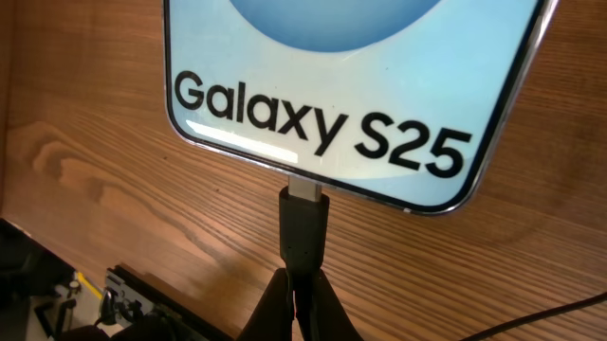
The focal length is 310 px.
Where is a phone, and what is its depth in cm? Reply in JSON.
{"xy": [351, 93], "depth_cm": 5.3}
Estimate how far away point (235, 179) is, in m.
0.384
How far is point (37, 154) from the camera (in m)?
0.583
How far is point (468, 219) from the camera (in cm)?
27.6
